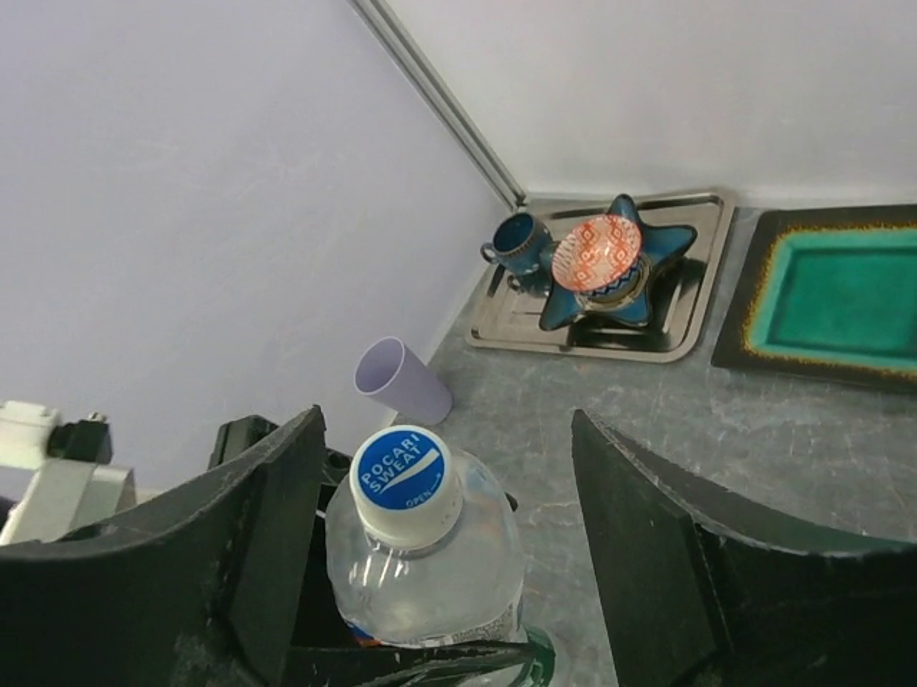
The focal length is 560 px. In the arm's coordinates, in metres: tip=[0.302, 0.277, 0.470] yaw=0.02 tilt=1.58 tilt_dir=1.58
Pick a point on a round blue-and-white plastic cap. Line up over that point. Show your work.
Round blue-and-white plastic cap: at (406, 485)
Going straight down, the gripper lands at: (785, 685)
Gap right in the image ≈ -0.017 m
Gap up in the image ≈ -0.012 m (measured parallel to the ground, though from here the point appears above the landing spot)
Image right, in the arm's axes = (cos(yaw), sin(yaw)) = (cos(0.02), sin(0.02)) = (1.000, 0.020)
Image up, in the arm's axes = (-sin(yaw), cos(yaw)) = (-0.020, 1.000)
Move = gap right × image right + gap up × image up = -0.017 × (1.000, 0.020) + (-0.012) × (-0.020, 1.000) = (-0.017, -0.012) m
Target = tip + move = (0.302, 0.277) + (-0.017, -0.012) = (0.285, 0.265) m
Length of the move = √((-0.017)² + (-0.012)²) = 0.021 m
Lined up before the move (within 0.02 m)? 0.021 ≥ 0.02, so no
